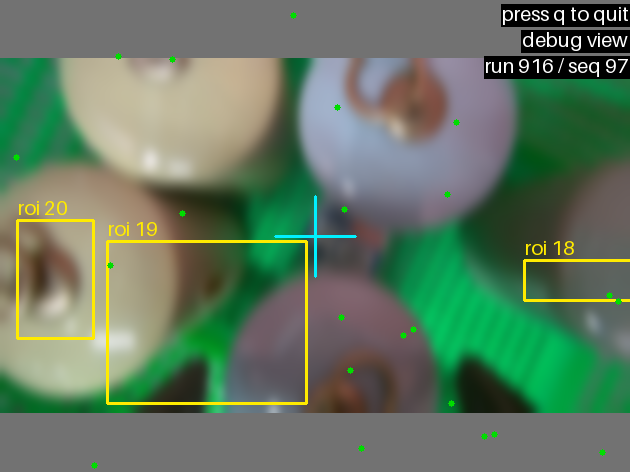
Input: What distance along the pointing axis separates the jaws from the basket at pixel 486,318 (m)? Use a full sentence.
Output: To be level with the basket at pixel 486,318, the gripper must still advance 0.074 m.
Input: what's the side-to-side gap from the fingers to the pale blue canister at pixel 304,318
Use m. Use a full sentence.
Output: Centering the tool tip on the pale blue canister at pixel 304,318 calls for a sideways translation of 0.009 m left.
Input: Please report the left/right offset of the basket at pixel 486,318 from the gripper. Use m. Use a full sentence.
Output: The off-center distance of the basket at pixel 486,318 from the gripper centerline is 0.109 m right.
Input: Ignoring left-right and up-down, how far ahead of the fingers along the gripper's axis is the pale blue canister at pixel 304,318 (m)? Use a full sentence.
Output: Along the gripper's pointing direction, the pale blue canister at pixel 304,318 lies ahead of the fingertips by 0.006 m.
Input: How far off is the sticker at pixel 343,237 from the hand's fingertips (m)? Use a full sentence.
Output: From the fingertips, the distance to the sticker at pixel 343,237 comes to 0.097 m.
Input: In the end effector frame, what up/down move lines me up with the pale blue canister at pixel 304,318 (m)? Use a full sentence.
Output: In the wrist view, the vertical jog that puts the tool tip in line with the pale blue canister at pixel 304,318 is 0.019 m up.
